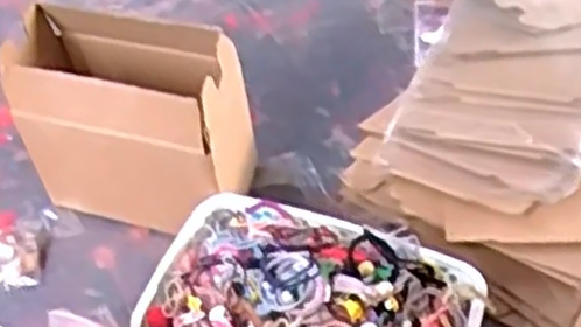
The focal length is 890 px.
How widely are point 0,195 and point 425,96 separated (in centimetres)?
53.1

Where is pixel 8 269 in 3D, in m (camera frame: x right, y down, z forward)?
(-0.318, 0.119, 0.999)

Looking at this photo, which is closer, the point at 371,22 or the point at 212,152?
the point at 212,152

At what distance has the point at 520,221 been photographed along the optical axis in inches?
35.23

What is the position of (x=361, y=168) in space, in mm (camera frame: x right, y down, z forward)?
(78, 6, 999)

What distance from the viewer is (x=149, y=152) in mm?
920

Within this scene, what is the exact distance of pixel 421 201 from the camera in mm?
931

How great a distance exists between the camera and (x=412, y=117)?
3.170 ft

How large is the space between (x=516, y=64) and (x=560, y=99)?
0.08 meters

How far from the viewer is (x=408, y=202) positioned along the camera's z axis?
941 millimetres

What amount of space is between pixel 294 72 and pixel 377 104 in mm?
115

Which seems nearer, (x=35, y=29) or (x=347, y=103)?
(x=35, y=29)

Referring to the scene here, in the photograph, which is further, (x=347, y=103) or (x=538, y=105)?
(x=347, y=103)

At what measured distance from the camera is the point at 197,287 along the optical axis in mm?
813

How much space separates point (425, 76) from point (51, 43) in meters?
0.42

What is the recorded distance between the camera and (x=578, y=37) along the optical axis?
1005mm

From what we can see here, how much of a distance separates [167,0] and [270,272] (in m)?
0.65

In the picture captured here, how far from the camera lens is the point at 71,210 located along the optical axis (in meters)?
1.04

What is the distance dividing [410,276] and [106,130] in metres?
0.34

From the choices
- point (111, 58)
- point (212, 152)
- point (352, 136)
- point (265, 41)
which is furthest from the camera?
point (265, 41)

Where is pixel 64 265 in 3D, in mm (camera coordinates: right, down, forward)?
(-256, 116, 1008)

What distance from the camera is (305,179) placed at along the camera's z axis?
1.01 metres

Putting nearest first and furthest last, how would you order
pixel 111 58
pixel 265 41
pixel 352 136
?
pixel 111 58 → pixel 352 136 → pixel 265 41
